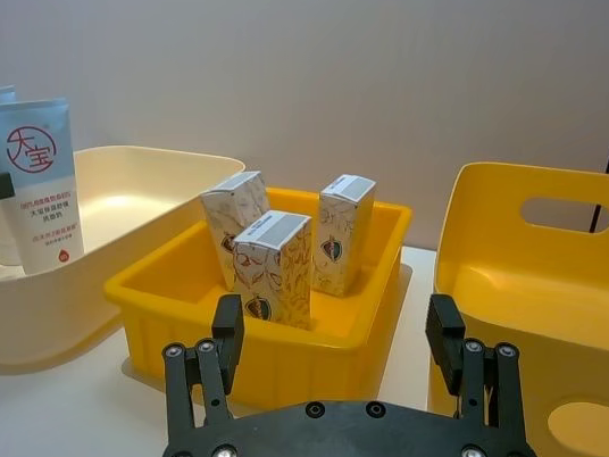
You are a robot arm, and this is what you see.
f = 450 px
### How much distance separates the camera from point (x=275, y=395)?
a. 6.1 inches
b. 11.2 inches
b

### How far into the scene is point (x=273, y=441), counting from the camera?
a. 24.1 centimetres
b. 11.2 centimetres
b

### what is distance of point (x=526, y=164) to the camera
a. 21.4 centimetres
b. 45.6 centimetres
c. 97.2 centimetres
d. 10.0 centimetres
b

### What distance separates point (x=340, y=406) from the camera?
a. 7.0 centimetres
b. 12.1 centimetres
b

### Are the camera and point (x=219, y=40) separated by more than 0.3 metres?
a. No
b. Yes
b

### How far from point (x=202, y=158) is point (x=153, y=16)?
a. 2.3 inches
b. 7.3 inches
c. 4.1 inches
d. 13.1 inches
b

